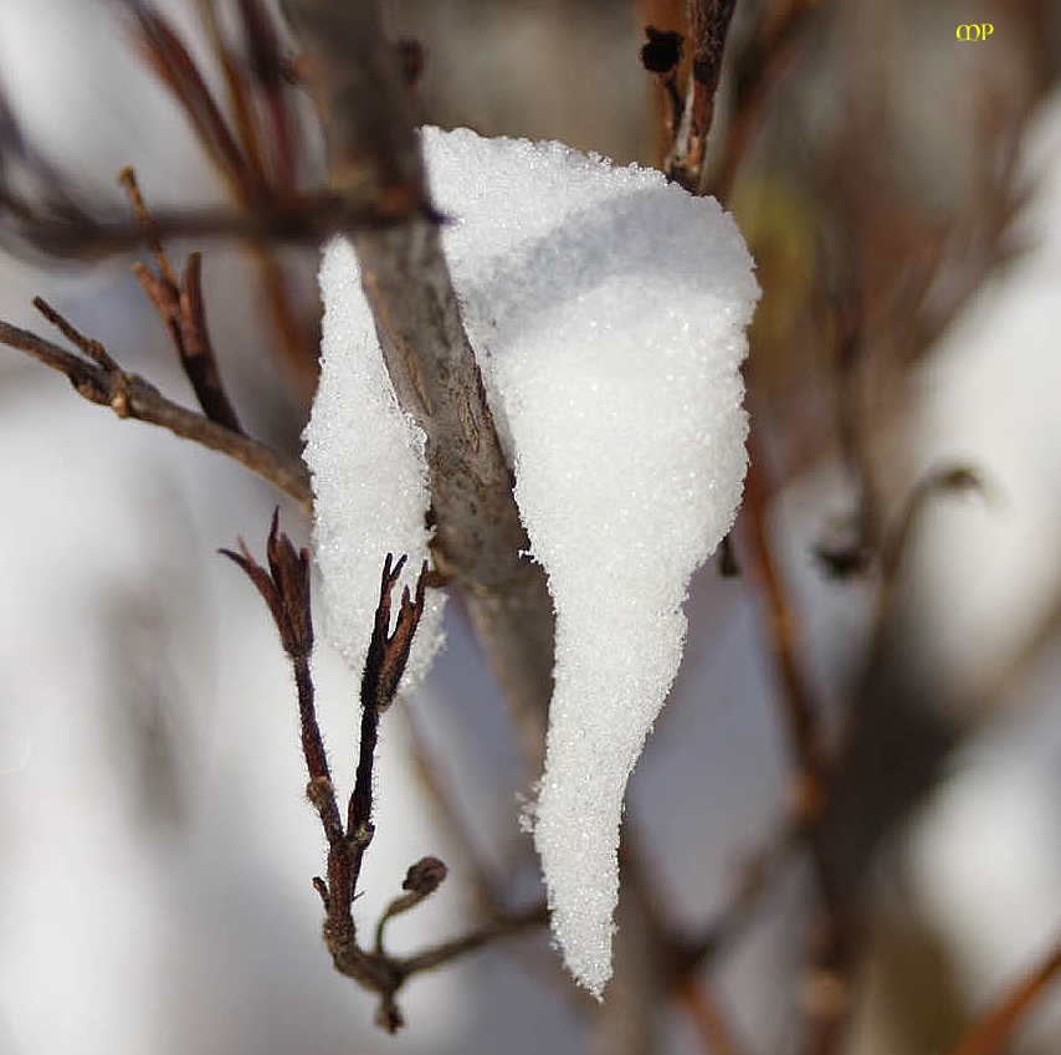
What depth does the camera see the out-of-focus branch seen at 183,315 at?

I'd say 15.1 cm.

Can you tell how far the white snow clump seen at 574,439 is from the camera?

Roughly 14.2 cm from the viewpoint.

Could you estimate how far the tree branch seen at 359,813 is from the camera?

Somewhere near 14.1 cm.

Taking depth into account, what's the distance between pixel 613,180 and the white snow clump seen at 574,439?

About 2.5 cm, straight-line.

How far away from the viewer does pixel 703,255 sit?

The camera is 14.3 cm from pixel 703,255.

Guess how far pixel 339,574 is from the lens.

The camera is 15.4 cm from pixel 339,574.

